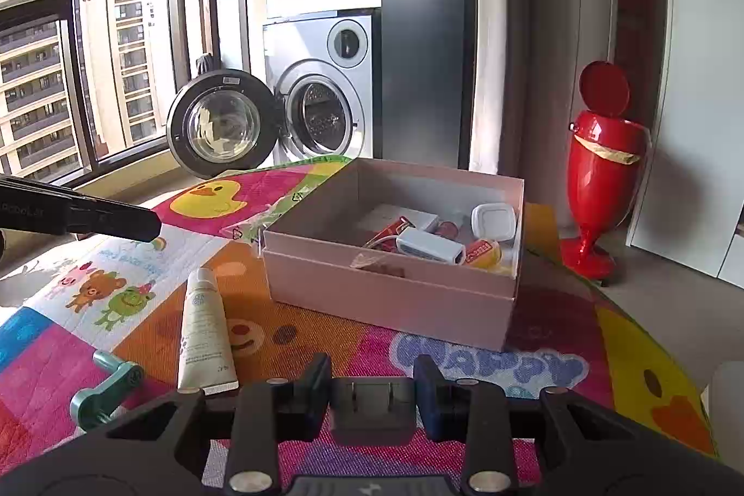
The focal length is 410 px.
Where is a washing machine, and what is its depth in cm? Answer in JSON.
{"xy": [321, 58], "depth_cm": 140.0}
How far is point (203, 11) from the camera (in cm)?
173.2
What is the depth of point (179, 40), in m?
1.893
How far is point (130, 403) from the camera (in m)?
0.241
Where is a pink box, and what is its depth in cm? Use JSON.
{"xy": [312, 247], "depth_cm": 30.0}
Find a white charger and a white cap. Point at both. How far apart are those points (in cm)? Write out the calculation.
White charger: at (415, 242), depth ≈ 34.5 cm
White cap: at (203, 279), depth ≈ 32.8 cm
Gap in the image plane ≈ 18.5 cm
Depth gap = 34.5 - 32.8 = 1.7 cm
Distance = sqrt(gap in the image plane^2 + depth gap^2) = sqrt(18.5^2 + 1.7^2) = 18.6 cm
